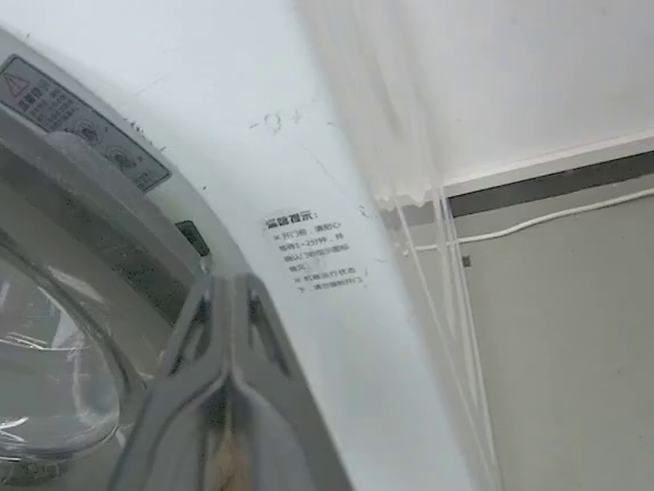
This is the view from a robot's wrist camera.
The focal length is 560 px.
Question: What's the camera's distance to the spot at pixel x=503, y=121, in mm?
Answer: Approximately 826 mm.

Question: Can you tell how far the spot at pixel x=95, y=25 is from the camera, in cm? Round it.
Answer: It's about 18 cm away.

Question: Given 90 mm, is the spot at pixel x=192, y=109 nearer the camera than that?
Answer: no

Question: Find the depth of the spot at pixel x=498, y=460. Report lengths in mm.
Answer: Around 651 mm.

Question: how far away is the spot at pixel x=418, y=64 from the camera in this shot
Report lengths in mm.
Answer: Its depth is about 772 mm.

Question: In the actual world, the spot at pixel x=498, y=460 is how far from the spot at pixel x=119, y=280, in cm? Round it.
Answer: About 58 cm.

